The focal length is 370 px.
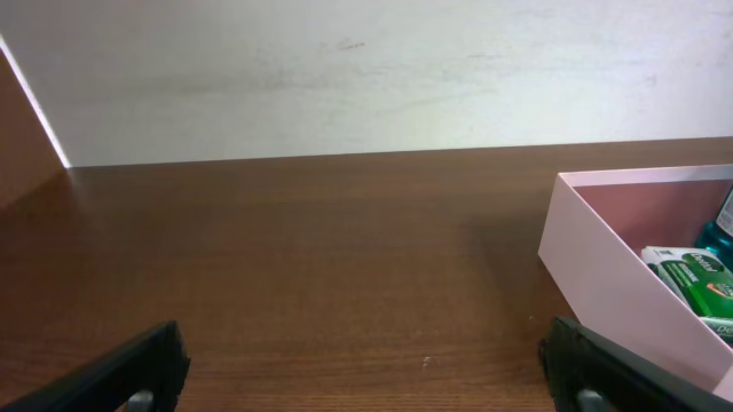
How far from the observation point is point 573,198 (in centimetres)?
30.5

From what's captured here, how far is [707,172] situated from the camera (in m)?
0.331

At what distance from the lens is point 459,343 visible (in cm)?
29.4

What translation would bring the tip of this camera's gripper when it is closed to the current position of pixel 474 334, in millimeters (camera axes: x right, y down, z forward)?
(88, 70, 205)

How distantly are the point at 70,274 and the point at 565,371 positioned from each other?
478 millimetres

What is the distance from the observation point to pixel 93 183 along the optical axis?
1.912 feet

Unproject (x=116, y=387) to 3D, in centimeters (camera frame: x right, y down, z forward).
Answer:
(-4.7, 3.4, 6.9)

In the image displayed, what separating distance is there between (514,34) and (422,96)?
0.154 meters

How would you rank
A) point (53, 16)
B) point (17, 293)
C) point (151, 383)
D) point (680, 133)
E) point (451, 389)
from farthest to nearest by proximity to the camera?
point (680, 133) > point (53, 16) > point (17, 293) > point (451, 389) > point (151, 383)

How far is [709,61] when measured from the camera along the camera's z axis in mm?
537

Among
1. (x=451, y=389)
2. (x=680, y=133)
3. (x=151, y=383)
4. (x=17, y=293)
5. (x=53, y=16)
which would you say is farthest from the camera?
(x=680, y=133)

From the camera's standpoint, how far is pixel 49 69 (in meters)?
0.554

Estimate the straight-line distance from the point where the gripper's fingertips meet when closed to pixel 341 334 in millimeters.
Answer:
225

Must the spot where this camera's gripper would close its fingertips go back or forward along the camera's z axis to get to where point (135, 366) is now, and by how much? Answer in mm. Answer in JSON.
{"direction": "back", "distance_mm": 20}

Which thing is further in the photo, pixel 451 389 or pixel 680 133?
pixel 680 133

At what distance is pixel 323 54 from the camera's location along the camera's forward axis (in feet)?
1.769

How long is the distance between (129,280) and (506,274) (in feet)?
1.244

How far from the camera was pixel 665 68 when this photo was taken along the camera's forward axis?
1.784ft

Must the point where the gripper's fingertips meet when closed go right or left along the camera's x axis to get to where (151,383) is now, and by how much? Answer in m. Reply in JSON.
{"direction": "left", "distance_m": 0.046}

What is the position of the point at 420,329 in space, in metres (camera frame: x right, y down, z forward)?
(0.044, 0.101, 0.308)

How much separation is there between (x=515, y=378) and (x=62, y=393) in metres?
0.274

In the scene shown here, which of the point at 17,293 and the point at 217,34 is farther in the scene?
the point at 217,34

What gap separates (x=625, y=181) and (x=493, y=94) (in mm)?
283

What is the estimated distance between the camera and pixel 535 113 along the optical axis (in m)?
0.585

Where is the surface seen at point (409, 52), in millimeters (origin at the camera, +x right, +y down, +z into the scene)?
(61, -225, 539)

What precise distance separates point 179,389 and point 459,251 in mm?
332
